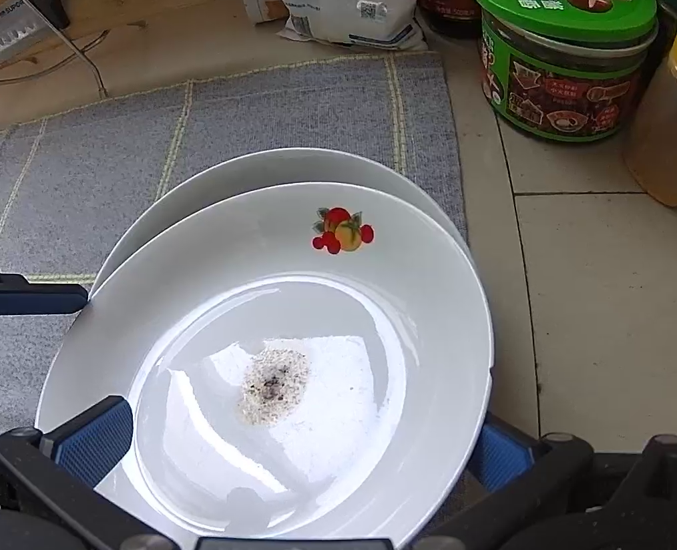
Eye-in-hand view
Operator: Give me the depth of the plain plate at (x=257, y=171). Give it in centimetres.
Robot: 22 centimetres.
Operator: camera to the knife at (x=44, y=4) distance pls
Give it in centimetres.
Robot: 28 centimetres.
Operator: Need depth of the decorated plate at (x=311, y=286) from the camera. Give it in centimetres.
Robot: 18 centimetres.
Operator: Along the viewing direction, how far away is the green-lidded jar at (x=564, y=52), in centimetres?
Robot: 20 centimetres.
Operator: The point at (x=247, y=474) is it farther from camera than the grey cloth mat at (x=57, y=159)?
Robot: No.
Operator: How far back from the lens is the point at (x=251, y=358), in centimetres?
Robot: 17 centimetres.
